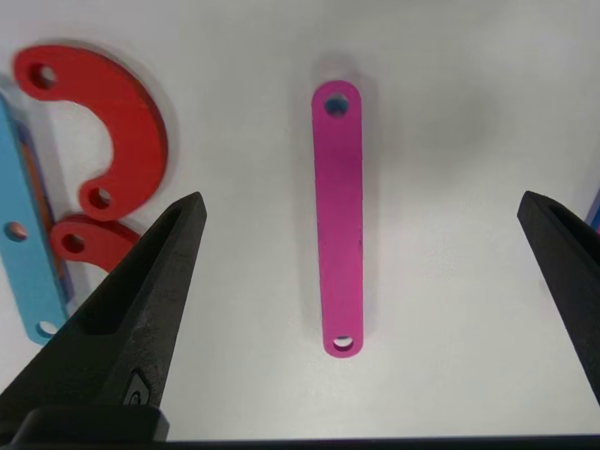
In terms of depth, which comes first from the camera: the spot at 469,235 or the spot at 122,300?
spot at 122,300
